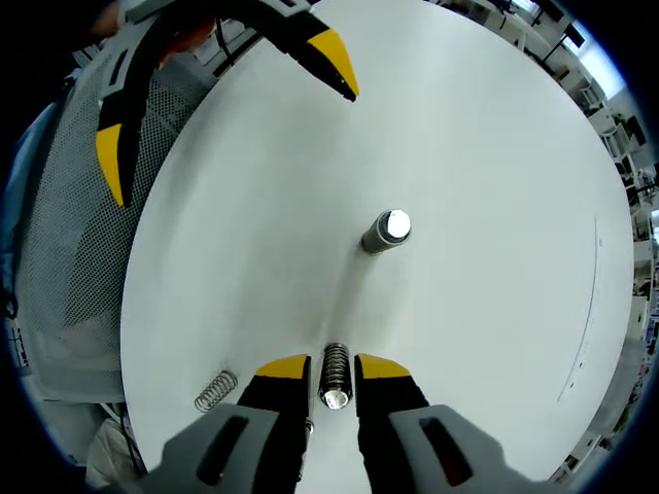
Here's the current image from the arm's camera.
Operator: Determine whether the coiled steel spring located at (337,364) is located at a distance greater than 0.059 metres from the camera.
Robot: yes
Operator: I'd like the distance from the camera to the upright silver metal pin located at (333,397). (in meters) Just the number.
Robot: 0.079
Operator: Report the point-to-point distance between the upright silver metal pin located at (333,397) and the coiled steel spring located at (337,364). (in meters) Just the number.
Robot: 0.027
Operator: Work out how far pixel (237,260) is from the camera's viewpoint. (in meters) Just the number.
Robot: 0.145
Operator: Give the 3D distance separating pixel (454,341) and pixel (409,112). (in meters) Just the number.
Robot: 0.194
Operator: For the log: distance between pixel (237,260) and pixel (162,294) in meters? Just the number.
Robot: 0.085
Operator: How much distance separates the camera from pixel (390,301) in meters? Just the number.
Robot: 0.141
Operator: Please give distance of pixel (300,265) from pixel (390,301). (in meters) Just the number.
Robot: 0.066
